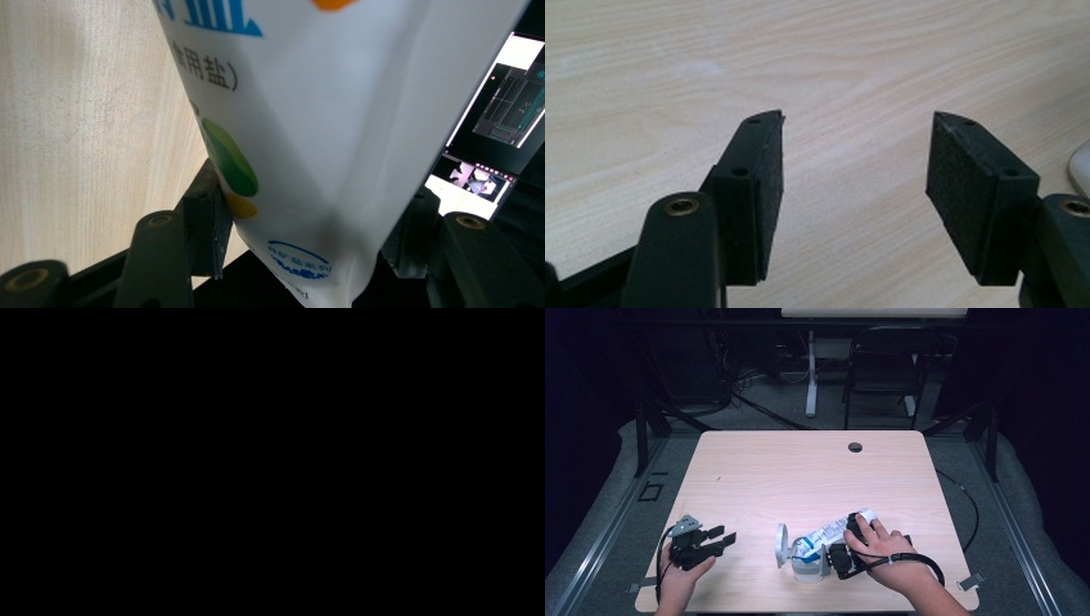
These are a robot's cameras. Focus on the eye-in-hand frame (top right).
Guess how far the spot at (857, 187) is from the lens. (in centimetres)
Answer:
It's roughly 19.7 centimetres from the lens.
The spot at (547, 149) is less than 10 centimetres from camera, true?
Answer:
No.
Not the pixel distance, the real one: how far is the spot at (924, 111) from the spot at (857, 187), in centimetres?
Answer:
About 7.1 centimetres.
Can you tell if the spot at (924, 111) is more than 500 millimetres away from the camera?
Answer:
No.
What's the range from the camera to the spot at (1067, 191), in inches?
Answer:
The depth is 8.6 inches.
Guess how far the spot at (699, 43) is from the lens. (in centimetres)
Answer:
Roughly 23.1 centimetres.
